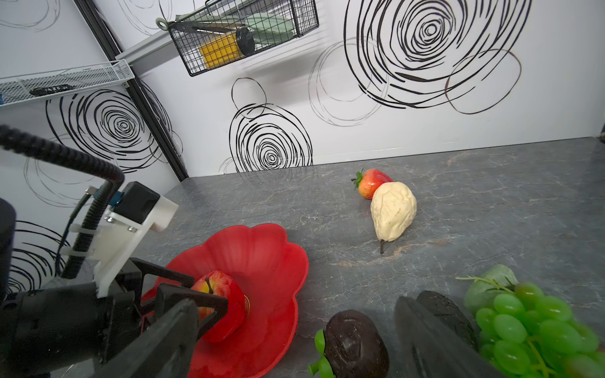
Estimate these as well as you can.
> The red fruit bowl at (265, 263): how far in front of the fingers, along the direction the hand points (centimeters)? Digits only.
19.7
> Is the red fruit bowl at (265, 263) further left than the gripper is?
Yes.
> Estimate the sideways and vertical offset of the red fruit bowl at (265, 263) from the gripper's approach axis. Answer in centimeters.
left by 4.6, then down by 17.3
